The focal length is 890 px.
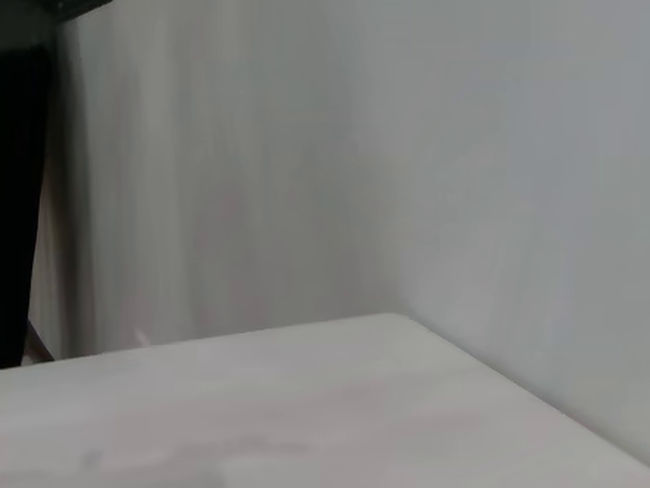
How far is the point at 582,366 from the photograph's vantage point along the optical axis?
0.656m

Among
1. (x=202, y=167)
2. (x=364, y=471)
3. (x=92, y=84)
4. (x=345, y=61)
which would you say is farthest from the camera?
(x=92, y=84)

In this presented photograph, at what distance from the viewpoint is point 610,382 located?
63.4 centimetres

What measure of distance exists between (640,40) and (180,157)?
86.0 centimetres

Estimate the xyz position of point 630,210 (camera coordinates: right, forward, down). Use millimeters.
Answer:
(202, 600, -23)

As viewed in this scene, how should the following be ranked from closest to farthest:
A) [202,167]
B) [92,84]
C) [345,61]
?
[345,61] → [202,167] → [92,84]

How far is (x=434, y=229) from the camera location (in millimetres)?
794

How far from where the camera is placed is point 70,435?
604mm

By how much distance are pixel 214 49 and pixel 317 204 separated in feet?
1.066

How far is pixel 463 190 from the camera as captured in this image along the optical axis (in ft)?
2.460

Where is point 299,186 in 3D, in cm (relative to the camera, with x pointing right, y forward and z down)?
(-2.8, 100.7, -6.5)

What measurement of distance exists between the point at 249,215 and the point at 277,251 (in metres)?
0.082

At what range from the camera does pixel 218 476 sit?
565mm

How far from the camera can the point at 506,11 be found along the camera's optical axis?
2.236 feet

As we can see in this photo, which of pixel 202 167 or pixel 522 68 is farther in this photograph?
pixel 202 167

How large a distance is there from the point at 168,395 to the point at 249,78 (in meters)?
0.529

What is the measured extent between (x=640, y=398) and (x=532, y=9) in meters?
0.285

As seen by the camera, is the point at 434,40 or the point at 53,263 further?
the point at 53,263

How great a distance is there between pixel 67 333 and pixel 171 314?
0.821 m

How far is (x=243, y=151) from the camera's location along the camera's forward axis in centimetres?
112.9

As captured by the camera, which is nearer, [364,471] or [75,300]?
[364,471]

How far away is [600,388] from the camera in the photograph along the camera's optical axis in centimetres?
64.4

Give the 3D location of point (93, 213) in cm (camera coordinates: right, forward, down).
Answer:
(-47.5, 182.0, -6.4)
